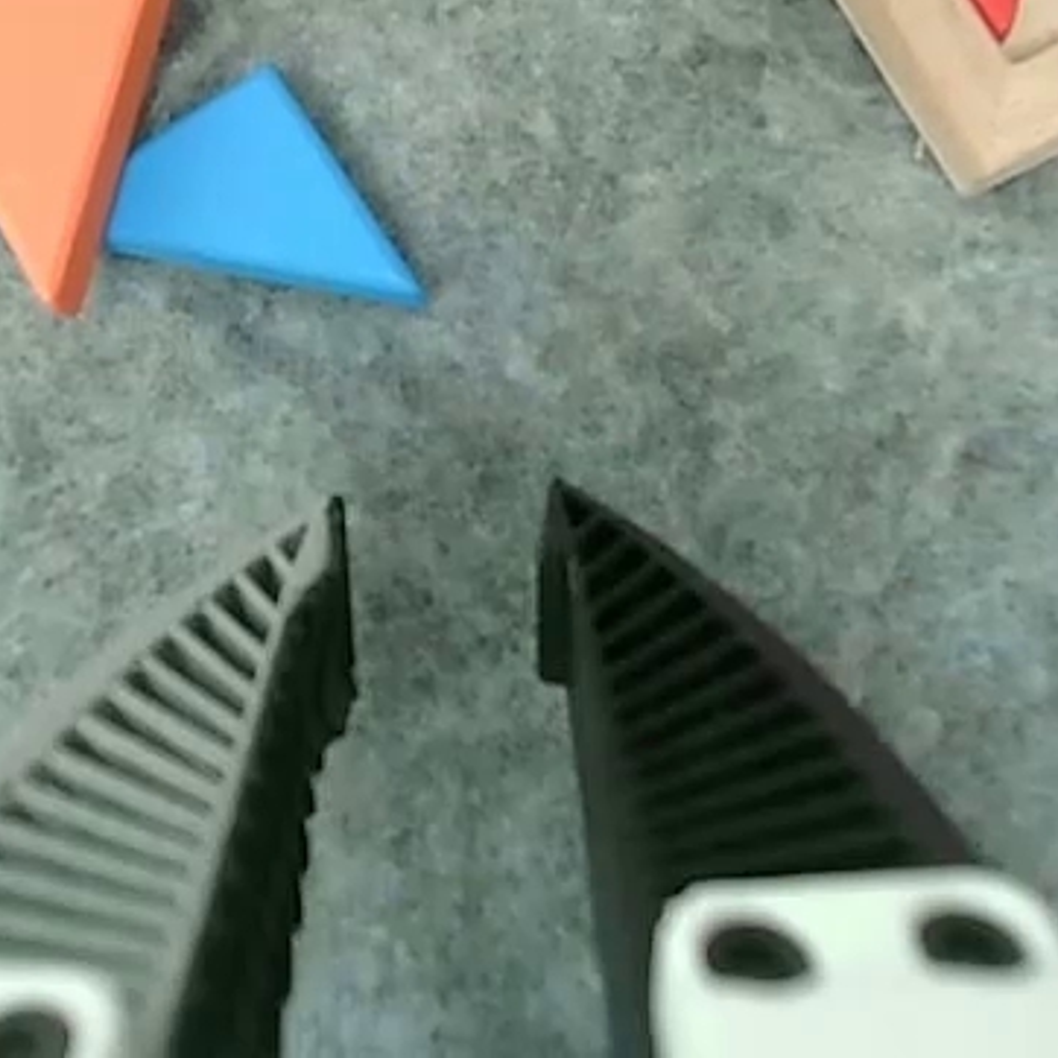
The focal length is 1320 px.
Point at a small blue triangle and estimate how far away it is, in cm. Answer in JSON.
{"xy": [241, 194], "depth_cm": 15.0}
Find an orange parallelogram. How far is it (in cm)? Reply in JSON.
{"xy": [33, 51], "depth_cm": 14.6}
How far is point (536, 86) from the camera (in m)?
0.162
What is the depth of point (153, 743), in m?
0.097
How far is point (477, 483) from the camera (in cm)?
15.0
